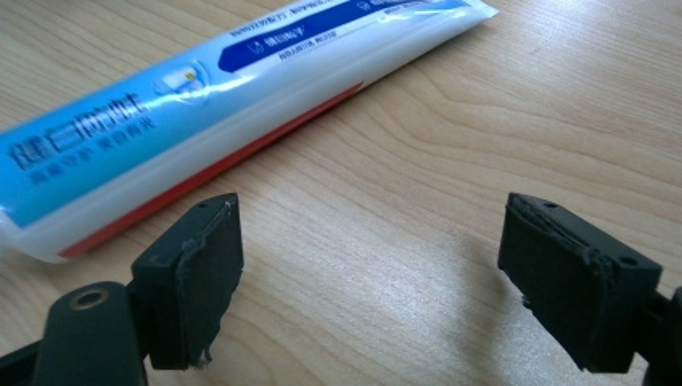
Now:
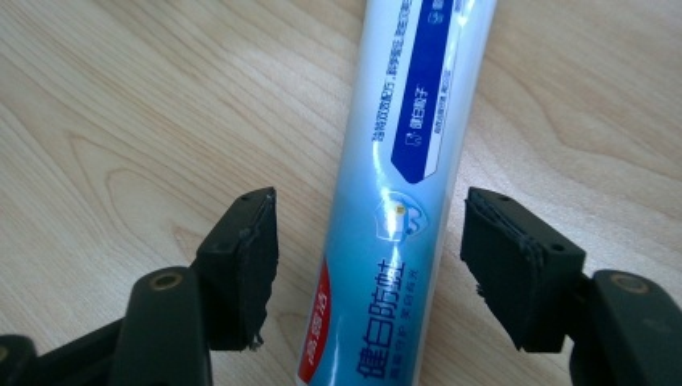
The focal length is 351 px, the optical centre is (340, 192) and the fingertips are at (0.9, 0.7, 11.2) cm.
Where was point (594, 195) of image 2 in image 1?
[486, 137]
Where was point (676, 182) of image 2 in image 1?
[551, 120]
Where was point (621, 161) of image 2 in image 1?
[502, 108]
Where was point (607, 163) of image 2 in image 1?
[490, 111]
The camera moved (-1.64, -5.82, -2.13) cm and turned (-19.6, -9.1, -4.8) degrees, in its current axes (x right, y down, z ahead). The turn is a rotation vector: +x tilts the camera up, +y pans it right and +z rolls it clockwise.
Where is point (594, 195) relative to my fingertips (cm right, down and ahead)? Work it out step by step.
Match in image 1: (486, 137)
Lens distortion: small
Without the rotation = (486, 137) rotated by (19.6, 9.1, 4.8) degrees = (592, 8)
Disparity in y = 8 - 195 = -187 px
Pixels from centre = 8 - 192 = -184 px
Depth = (focal length * move down - pixels from centre * move ahead) / disparity = (351 * (-5.82) - (-184) * (-2.13)) / (-187) = (-2042.82 - 391.92) / (-187) = -2434.74 / (-187) = 13.0 cm
Right of the camera = (x - centre x) * depth / focal length = (594 - 340) * 13.0 / 351 = 9.4 cm
Down from the camera = (y - centre y) * depth / focal length = (195 - 192) * 13.0 / 351 = 0.1 cm
Offset = (right, down, depth) - fingertips = (9.4, 0.1, 13.0) - (0.9, 0.7, 11.2) = (8.5, -0.6, 1.8) cm
If I closed now, would that point be between the fingertips? no
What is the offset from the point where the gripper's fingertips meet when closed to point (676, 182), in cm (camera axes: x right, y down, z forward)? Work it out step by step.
Match in image 1: (551, 120)
Lens distortion: small
Without the rotation = (551, 120) rotated by (19.6, 9.1, 4.8) degrees = (689, -14)
Disparity in y = -14 - 182 = -196 px
Pixels from centre = -14 - 192 = -206 px
Depth = (focal length * move down - pixels from centre * move ahead) / disparity = (351 * (-5.82) - (-206) * (-2.13)) / (-196) = (-2042.82 - 438.78) / (-196) = -2481.6 / (-196) = 12.7 cm
Right of the camera = (x - centre x) * depth / focal length = (676 - 340) * 12.7 / 351 = 12.2 cm
Down from the camera = (y - centre y) * depth / focal length = (182 - 192) * 12.7 / 351 = -0.4 cm
Offset = (right, down, depth) - fingertips = (12.2, -0.4, 12.7) - (0.9, 0.7, 11.2) = (11.3, -1.1, 1.5) cm
If I closed now, would that point be between the fingertips? no
